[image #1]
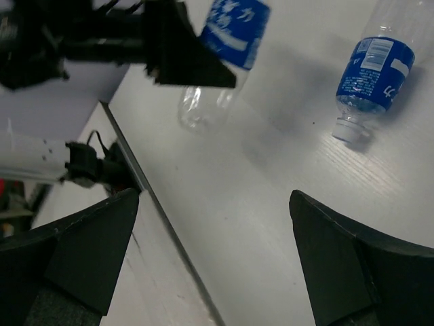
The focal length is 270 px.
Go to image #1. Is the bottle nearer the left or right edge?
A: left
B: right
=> B
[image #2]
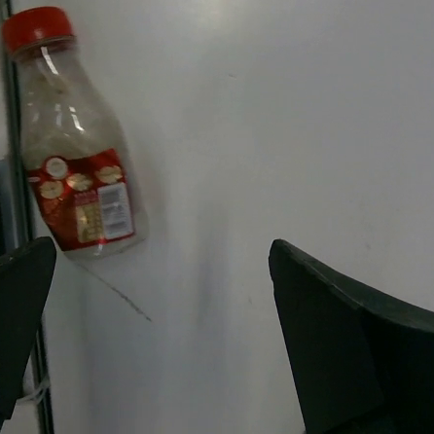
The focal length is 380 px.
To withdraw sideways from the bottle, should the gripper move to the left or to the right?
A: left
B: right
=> B
